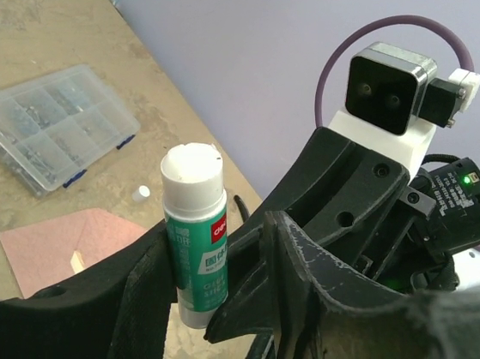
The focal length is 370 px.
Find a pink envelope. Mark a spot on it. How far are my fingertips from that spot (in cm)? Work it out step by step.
Where the fingertips would meet: pixel (227, 217), depth ≈ 14.8 cm
Pink envelope: pixel (91, 232), depth ≈ 48.4 cm
Forward = object depth - fingertip depth = 48.4 - 14.8 = 33.6 cm
Right of the fingertips ≈ -19.8 cm
Down from the fingertips ≈ 7.6 cm
Distance = √(forward² + right² + down²) = √(33.6² + (-19.8)² + 7.6²) = 39.7 cm
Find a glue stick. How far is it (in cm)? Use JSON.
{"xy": [195, 194], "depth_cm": 10.4}
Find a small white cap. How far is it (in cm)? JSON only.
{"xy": [142, 194], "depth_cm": 56.9}
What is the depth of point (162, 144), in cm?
68.5
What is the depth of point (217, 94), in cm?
83.0
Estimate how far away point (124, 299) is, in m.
0.073
